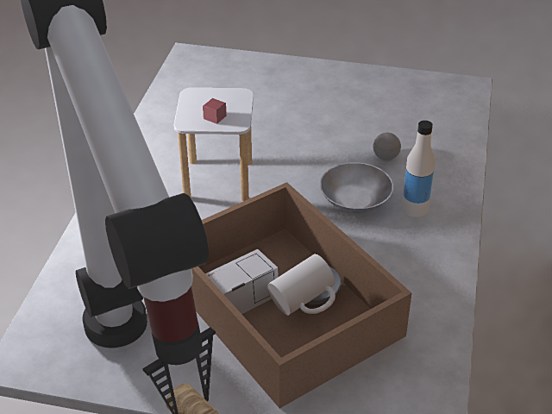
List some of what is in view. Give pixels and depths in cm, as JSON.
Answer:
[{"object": "bowl", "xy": [356, 186], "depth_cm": 212.6}, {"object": "bottle", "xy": [419, 173], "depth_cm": 197.3}]

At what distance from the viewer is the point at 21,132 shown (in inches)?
132.71

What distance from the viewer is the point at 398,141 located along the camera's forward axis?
2176mm

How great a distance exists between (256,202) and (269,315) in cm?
24.4

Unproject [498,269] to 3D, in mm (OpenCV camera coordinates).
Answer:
(683, 191, 2817)

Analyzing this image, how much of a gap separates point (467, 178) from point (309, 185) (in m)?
0.373

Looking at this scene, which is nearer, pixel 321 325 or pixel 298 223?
pixel 321 325

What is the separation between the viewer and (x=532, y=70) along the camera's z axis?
3.680m

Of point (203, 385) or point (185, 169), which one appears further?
point (185, 169)

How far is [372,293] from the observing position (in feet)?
5.931

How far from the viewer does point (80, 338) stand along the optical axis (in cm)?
178.3

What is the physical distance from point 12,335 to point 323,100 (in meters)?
1.030

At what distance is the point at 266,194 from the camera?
1926mm

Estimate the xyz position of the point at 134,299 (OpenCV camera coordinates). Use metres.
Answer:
(-0.266, 0.174, 1.725)

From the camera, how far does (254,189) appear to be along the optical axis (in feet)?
6.982

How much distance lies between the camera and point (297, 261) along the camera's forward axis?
1.940 metres

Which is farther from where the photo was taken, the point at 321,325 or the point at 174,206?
the point at 321,325

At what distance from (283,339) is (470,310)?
38.2 centimetres
